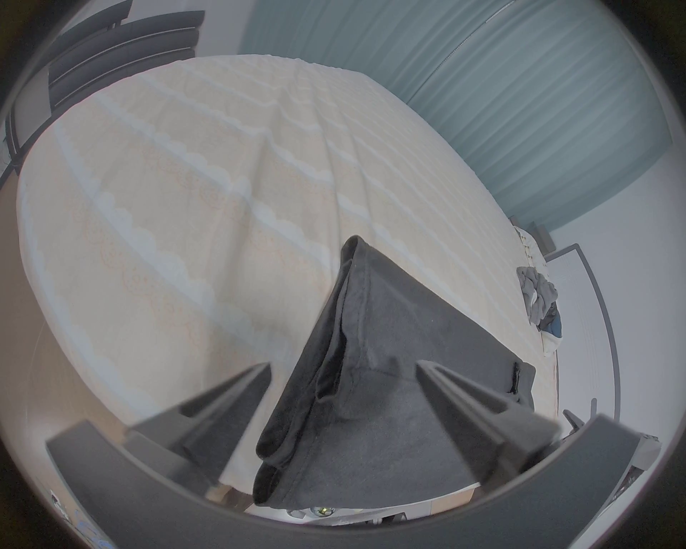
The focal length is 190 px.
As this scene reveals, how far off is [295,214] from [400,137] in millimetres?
409

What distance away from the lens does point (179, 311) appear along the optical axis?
0.084 m

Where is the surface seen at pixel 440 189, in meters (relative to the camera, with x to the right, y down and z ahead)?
(0.218, -0.192, 0.360)

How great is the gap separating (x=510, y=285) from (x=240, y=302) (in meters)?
0.634

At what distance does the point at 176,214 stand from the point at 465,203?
58.7cm

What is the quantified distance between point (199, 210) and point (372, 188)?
0.625 feet

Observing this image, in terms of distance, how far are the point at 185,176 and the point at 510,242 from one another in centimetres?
108.0

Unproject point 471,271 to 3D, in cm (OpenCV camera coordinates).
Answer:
(22.6, -0.6, 28.5)

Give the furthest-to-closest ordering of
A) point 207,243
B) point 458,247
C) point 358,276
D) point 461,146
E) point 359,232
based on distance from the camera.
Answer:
point 461,146 > point 458,247 > point 359,232 > point 358,276 > point 207,243

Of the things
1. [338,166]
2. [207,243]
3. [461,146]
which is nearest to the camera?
[207,243]

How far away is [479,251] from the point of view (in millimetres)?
349

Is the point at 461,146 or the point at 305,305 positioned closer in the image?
the point at 305,305

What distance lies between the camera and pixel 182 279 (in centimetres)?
9.0

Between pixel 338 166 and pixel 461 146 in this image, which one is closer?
pixel 338 166

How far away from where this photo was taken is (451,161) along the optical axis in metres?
0.585

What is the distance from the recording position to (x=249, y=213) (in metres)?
0.126

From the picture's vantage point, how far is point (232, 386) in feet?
0.211

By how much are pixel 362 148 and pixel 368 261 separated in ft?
0.678

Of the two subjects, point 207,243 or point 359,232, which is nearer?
point 207,243

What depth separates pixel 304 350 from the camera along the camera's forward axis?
114 mm

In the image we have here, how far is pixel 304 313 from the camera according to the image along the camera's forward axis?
12.4 centimetres

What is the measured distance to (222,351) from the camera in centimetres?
9.0

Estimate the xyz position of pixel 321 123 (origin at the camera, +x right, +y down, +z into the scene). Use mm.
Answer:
(-31, -220, 221)
